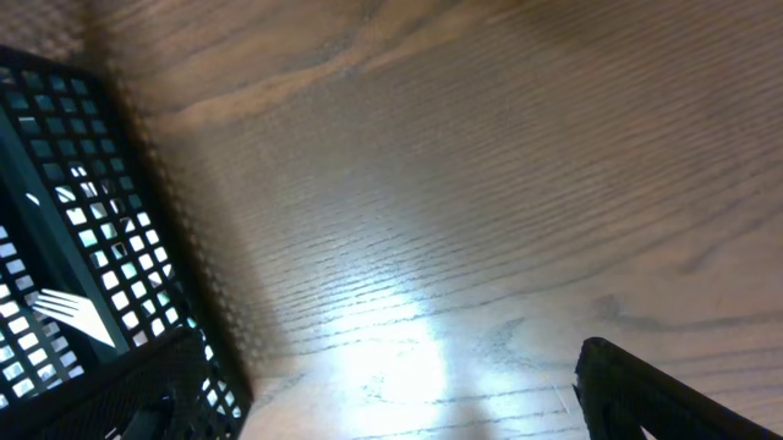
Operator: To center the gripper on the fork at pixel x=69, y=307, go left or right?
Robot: left
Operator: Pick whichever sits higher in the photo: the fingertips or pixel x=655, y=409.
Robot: the fingertips
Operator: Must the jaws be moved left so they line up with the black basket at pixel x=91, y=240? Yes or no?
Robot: yes
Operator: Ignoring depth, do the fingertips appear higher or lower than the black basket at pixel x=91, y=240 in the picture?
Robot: lower
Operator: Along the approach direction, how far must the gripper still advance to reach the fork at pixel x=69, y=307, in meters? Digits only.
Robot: 0.150
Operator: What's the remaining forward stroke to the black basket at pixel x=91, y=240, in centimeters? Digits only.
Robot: 10.8
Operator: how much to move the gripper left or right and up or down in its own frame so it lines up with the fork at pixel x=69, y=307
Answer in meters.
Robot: left: 0.223 / down: 0.100
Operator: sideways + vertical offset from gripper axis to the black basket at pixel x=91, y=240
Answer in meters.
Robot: left: 0.155 / down: 0.024
